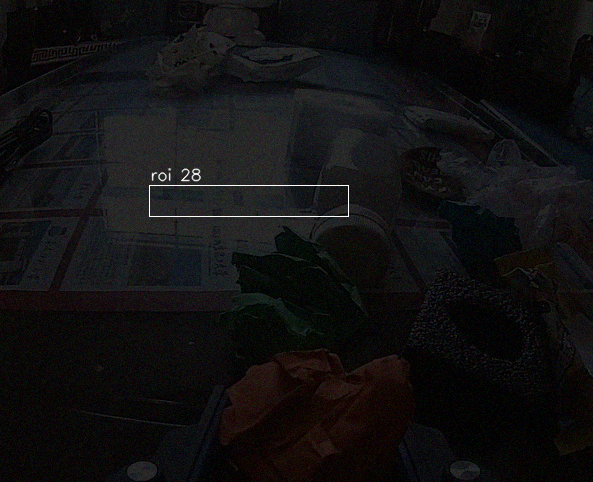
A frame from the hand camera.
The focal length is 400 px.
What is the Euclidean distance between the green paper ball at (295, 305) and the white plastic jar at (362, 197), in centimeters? about 7.8 centimeters
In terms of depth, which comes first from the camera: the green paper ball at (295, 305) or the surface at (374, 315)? the green paper ball at (295, 305)
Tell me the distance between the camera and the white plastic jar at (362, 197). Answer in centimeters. about 21.1 centimeters
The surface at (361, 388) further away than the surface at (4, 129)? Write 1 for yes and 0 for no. 0
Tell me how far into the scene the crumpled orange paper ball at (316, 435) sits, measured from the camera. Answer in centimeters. about 8.3 centimeters
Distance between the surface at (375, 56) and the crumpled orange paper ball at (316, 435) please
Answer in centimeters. about 220.5 centimeters
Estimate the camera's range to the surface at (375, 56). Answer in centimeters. about 197.4 centimeters
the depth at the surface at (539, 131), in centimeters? about 130.5 centimeters
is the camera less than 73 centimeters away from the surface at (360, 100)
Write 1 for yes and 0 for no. 1
